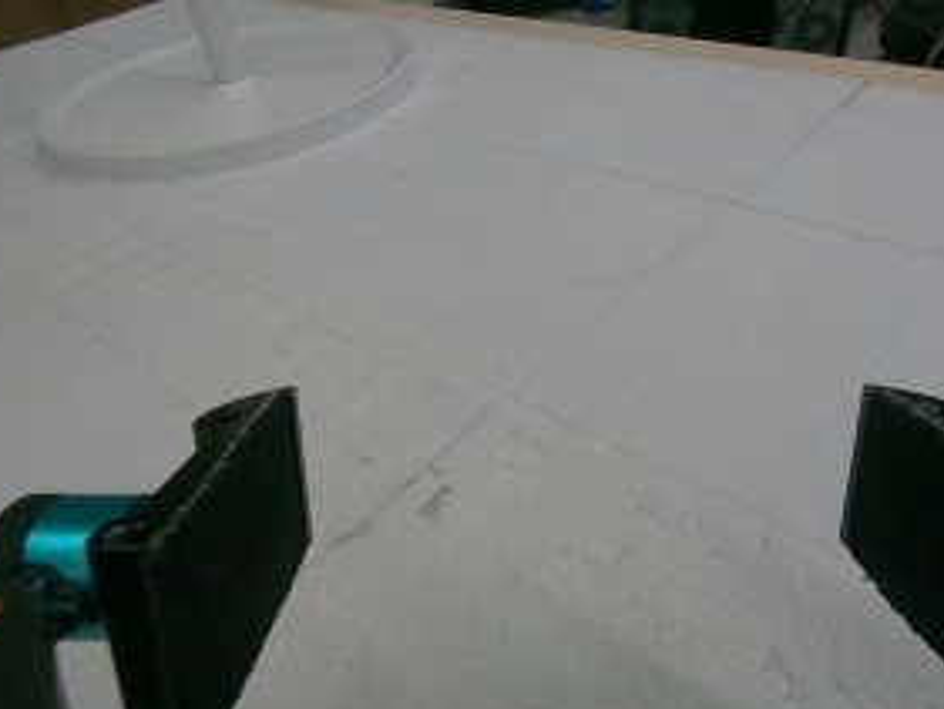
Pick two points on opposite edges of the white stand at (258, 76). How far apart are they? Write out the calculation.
Real size ≈ 20.2 cm
Edges: (46, 112), (407, 52)
Apparent size = √((407 - 46)² + (112 - 52)²) = 366 px
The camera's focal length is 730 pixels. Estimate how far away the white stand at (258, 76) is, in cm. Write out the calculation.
Distance from the camera = focal length · real size / apparent size = 730 · 20.2 / 366 = 40.3 cm
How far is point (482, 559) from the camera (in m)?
0.16
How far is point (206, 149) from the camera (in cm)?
33.4
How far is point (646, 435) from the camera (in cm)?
18.1
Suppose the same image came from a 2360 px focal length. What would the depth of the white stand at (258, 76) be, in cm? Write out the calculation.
Distance from the camera = focal length · real size / apparent size = 2360 · 20.2 / 366 = 130.3 cm
